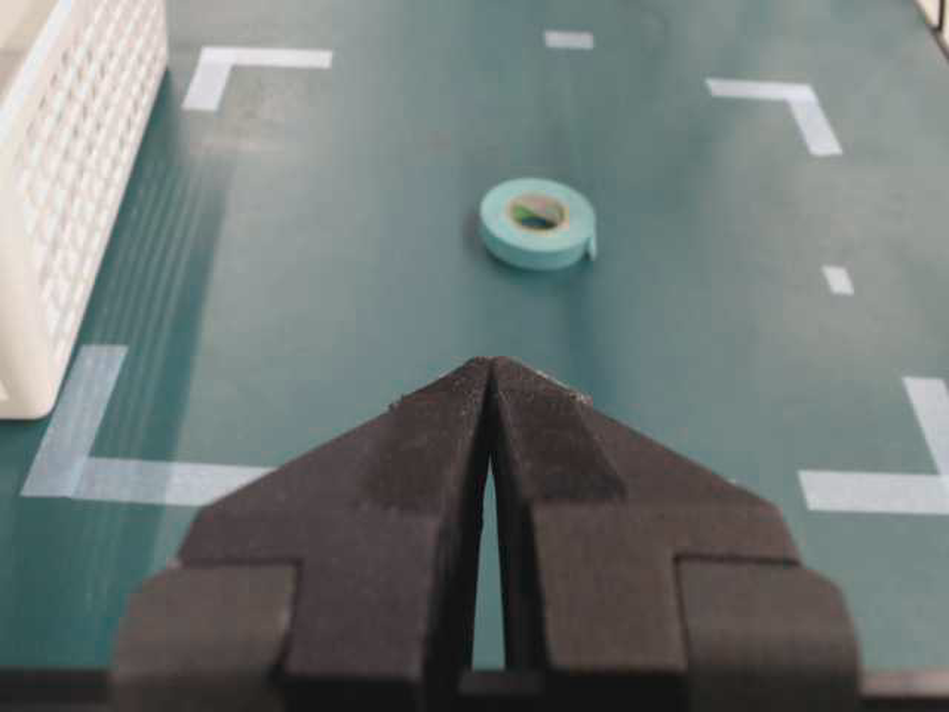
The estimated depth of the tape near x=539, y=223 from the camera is 0.439 m.
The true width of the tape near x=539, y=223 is 0.052 m.
